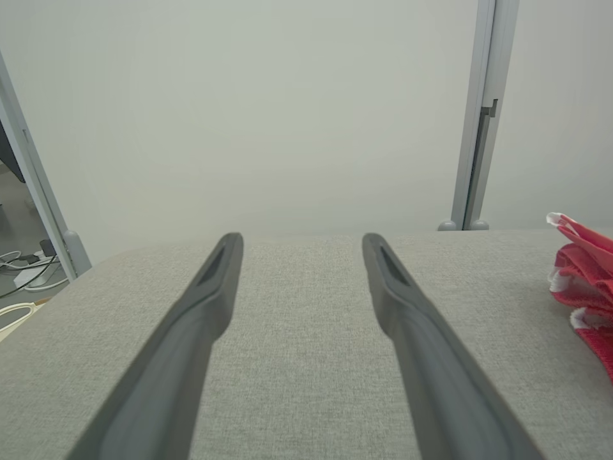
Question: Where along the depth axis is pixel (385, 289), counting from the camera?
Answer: 8.0 cm

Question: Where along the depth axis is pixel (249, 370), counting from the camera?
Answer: 23.7 cm

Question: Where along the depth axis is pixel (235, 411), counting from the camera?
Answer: 21.0 cm

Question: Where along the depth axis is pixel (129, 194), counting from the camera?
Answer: 75.3 cm

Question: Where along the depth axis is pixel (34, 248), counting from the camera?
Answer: 125.4 cm

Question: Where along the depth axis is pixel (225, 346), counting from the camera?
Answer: 26.1 cm

